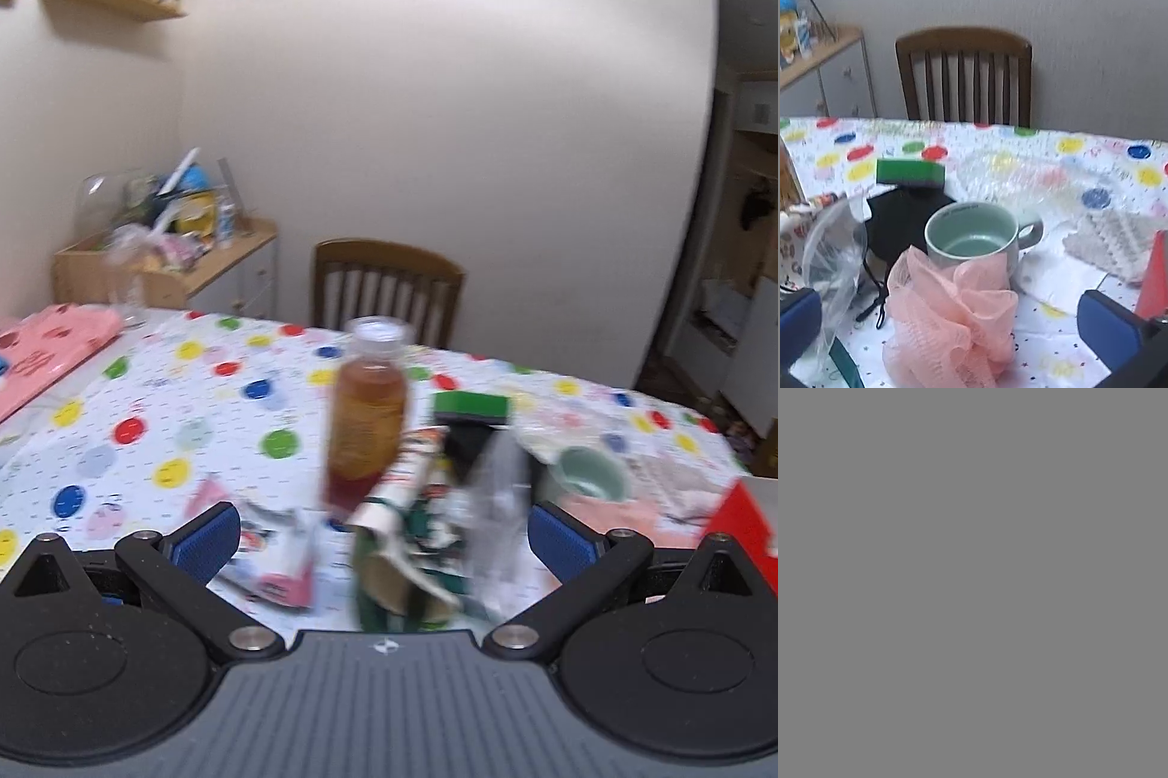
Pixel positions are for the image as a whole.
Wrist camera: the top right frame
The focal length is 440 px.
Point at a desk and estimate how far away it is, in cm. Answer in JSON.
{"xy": [1139, 168], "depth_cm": 58.5}
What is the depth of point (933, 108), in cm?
142.5
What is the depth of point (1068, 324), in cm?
37.9
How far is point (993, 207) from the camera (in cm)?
42.8
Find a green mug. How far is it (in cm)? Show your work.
Pixel: (971, 241)
Edge pixels: (925, 230), (1037, 242)
Size in the image = sqrt((1037 - 925)**2 + (242 - 230)**2) = 113 px
Real size ~ 11.1 cm
Distance from the camera = focal length * real size / size in the image = 440 * 11.1 / 113 = 43.2 cm
